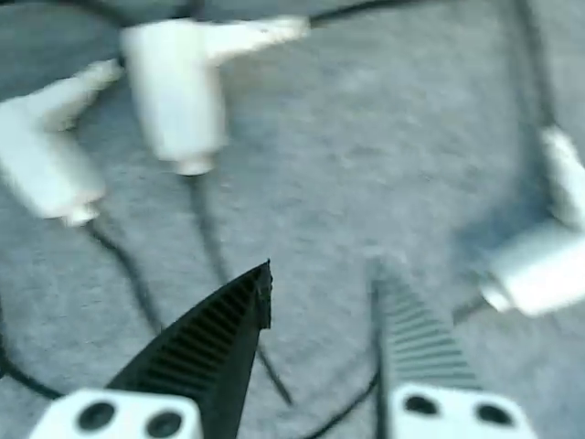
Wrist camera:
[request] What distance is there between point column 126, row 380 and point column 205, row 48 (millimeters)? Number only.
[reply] 142
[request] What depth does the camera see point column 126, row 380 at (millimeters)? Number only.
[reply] 84
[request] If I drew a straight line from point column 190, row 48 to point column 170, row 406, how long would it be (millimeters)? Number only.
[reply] 149
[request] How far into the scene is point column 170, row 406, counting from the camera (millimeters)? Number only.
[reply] 75
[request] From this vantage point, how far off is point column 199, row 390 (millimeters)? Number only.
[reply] 84
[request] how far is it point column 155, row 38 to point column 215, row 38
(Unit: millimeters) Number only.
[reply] 25
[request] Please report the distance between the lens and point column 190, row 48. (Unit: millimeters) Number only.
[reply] 179
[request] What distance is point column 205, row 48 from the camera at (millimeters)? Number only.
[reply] 180
